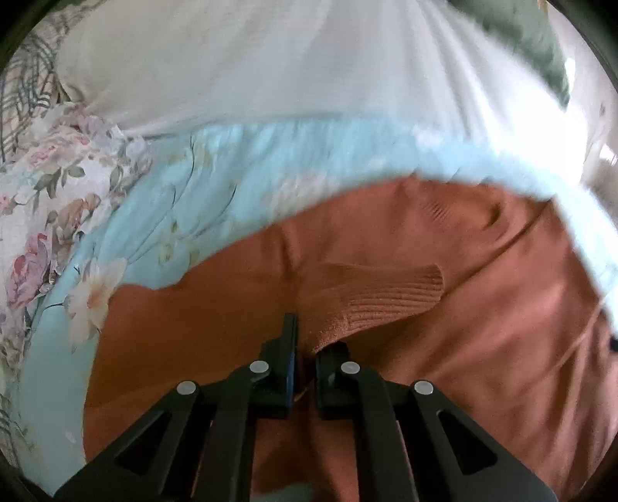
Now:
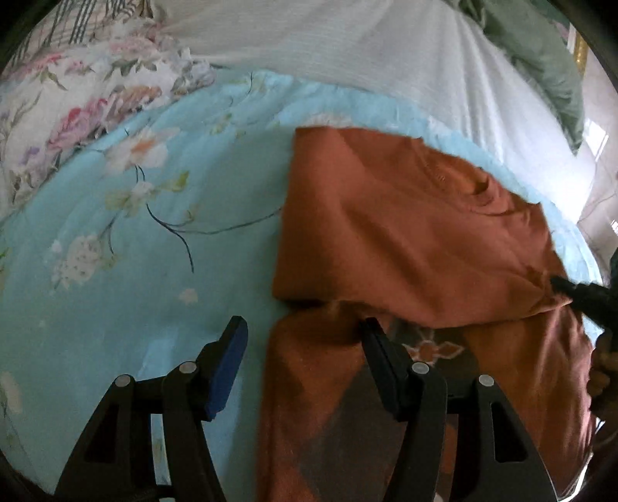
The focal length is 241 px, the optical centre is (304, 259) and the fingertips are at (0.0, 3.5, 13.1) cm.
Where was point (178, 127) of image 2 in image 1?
[123, 257]
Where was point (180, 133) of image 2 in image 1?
[127, 268]
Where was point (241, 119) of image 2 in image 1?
[189, 228]
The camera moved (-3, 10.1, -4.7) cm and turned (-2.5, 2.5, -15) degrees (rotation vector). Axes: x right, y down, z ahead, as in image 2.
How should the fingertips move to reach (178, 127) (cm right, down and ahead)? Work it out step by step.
Match in image 1: (123, 257)
Lens distortion: too large to triangulate
Estimated depth ≈ 22.6 cm
Right of the camera ≈ -15.0 cm
Down from the camera ≈ -15.7 cm
Offset = (right, down, depth) - fingertips = (-15.0, -15.7, 22.6) - (0.0, 3.5, 13.1) = (-15.0, -19.2, 9.5) cm
Between the fingers? no
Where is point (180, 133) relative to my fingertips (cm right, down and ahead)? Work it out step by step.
Match in image 1: (127, 268)
Lens distortion: too large to triangulate
Estimated depth ≈ 21.9 cm
Right of the camera ≈ -14.1 cm
Down from the camera ≈ -14.3 cm
Offset = (right, down, depth) - fingertips = (-14.1, -14.3, 21.9) - (0.0, 3.5, 13.1) = (-14.1, -17.8, 8.8) cm
Between the fingers? no
